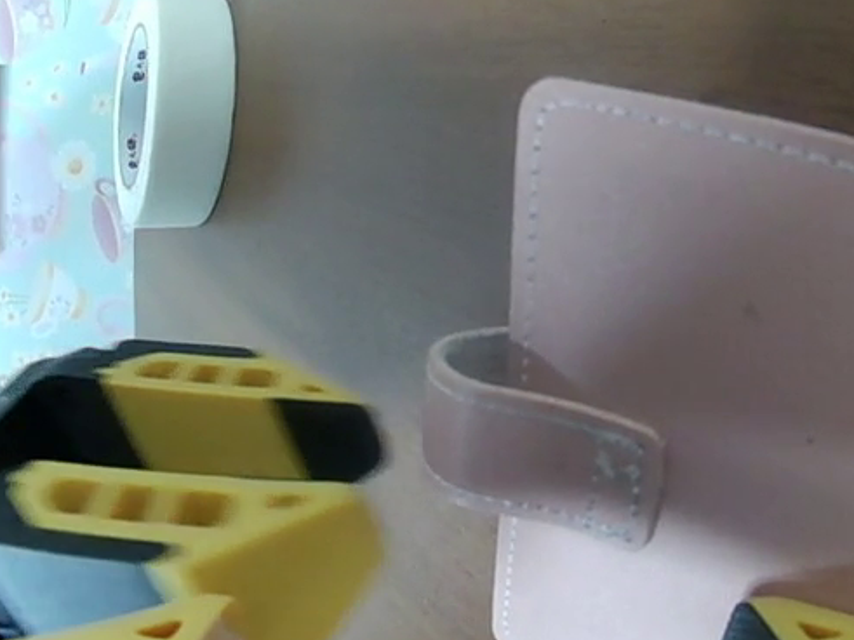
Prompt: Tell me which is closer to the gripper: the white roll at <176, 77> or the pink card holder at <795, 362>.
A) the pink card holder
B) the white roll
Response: A

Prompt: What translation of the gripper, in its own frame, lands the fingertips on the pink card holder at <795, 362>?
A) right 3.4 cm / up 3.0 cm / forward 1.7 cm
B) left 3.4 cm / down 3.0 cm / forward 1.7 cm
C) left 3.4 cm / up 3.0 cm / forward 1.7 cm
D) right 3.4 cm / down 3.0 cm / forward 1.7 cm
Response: A

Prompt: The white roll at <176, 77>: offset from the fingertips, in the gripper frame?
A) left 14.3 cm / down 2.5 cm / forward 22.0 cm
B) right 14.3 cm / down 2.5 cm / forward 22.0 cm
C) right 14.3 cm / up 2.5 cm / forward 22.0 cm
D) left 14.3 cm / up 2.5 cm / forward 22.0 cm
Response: D

